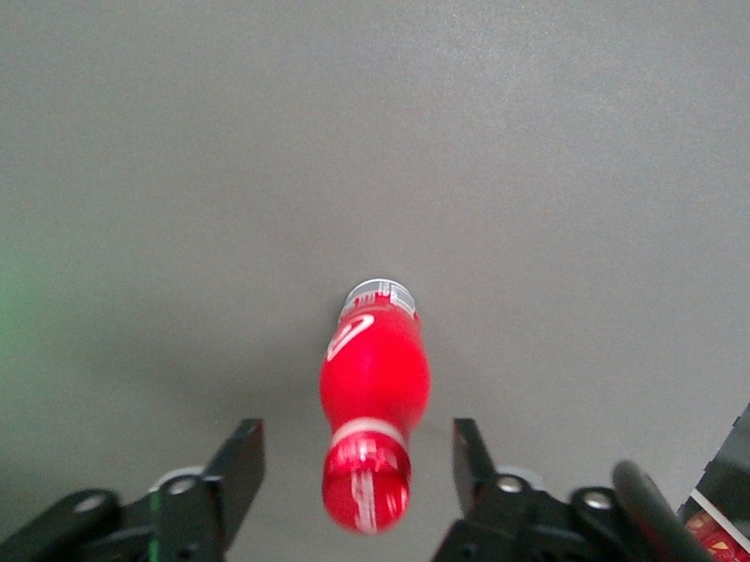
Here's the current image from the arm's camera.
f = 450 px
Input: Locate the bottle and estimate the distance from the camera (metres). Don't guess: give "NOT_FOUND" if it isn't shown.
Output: 373,399, 0.160 meters
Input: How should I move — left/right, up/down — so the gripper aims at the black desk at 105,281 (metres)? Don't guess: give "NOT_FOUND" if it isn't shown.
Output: NOT_FOUND
